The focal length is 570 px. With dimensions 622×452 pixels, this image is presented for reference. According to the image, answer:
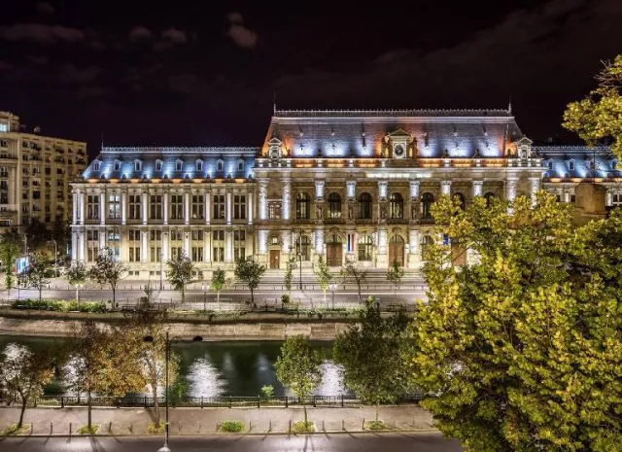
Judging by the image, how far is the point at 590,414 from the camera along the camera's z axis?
1522 cm

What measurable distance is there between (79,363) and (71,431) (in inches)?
220

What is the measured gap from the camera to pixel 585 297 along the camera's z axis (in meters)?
16.7

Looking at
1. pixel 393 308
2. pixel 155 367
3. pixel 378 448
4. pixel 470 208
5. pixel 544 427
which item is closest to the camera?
pixel 544 427

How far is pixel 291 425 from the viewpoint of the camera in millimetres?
34594

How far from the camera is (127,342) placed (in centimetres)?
3734

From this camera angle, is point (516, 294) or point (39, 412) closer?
point (516, 294)

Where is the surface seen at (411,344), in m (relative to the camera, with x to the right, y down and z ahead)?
(6.76, 7.97, 38.56)

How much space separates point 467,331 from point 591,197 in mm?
10221

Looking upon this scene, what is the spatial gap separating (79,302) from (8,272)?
17387mm

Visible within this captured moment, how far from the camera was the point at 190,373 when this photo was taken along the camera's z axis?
49.6 m

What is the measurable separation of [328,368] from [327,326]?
1076 centimetres

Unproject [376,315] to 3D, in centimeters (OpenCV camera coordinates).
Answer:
(454, 619, 3972)

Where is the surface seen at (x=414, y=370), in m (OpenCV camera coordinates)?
(3.72, 5.20, 20.59)

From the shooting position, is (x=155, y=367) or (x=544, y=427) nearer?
(x=544, y=427)

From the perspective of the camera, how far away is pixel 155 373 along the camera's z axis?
3675cm

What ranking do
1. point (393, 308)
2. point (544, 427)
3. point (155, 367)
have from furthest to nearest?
point (393, 308) → point (155, 367) → point (544, 427)

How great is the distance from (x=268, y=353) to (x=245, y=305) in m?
12.0

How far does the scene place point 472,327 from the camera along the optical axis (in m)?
19.0

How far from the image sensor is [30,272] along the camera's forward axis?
7681 centimetres

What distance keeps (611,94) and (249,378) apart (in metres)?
37.6

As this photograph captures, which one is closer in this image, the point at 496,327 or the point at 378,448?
the point at 496,327

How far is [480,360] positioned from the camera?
60.9 ft
